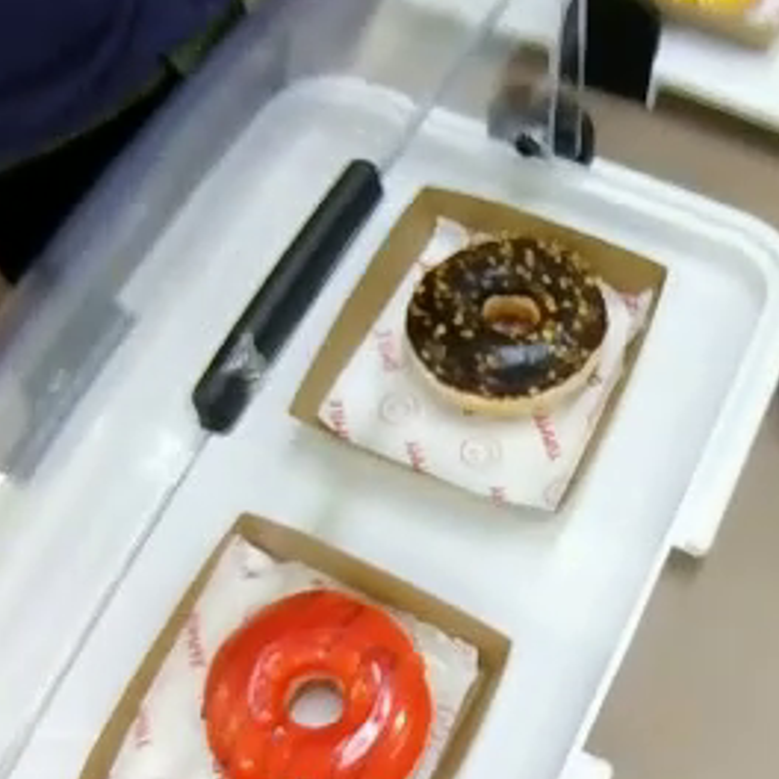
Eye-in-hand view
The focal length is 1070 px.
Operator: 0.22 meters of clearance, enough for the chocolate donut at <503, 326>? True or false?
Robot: true
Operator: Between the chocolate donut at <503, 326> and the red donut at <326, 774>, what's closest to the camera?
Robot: The red donut sits closer.
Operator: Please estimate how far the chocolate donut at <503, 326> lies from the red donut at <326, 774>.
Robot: They're about 218 millimeters apart.
